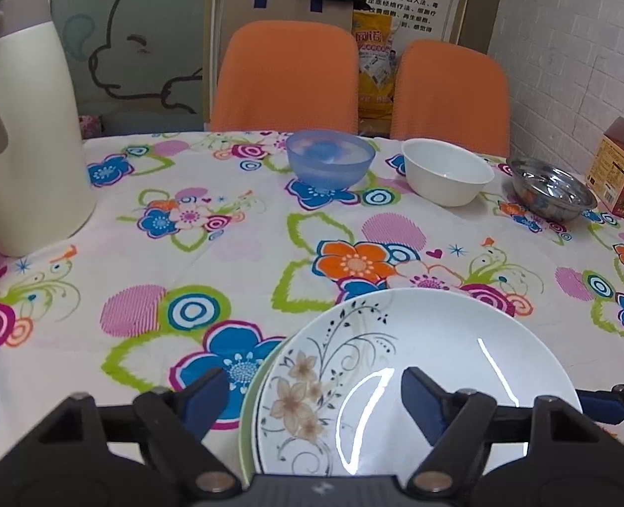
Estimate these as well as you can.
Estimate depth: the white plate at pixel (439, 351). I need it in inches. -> 8.2
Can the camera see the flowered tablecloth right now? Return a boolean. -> True
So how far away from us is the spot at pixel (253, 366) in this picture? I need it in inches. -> 9.0
